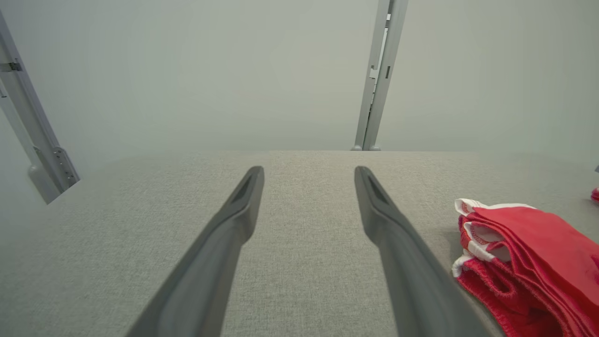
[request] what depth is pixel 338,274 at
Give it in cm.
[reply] The depth is 22.3 centimeters.
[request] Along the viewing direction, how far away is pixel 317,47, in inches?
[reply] That's 24.4 inches.
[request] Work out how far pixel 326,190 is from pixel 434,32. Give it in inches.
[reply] About 23.2 inches.
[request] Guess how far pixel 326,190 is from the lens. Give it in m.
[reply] Looks like 0.333 meters.
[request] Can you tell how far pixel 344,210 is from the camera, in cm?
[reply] 29.6 centimeters or so.
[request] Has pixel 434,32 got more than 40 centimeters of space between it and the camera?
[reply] yes
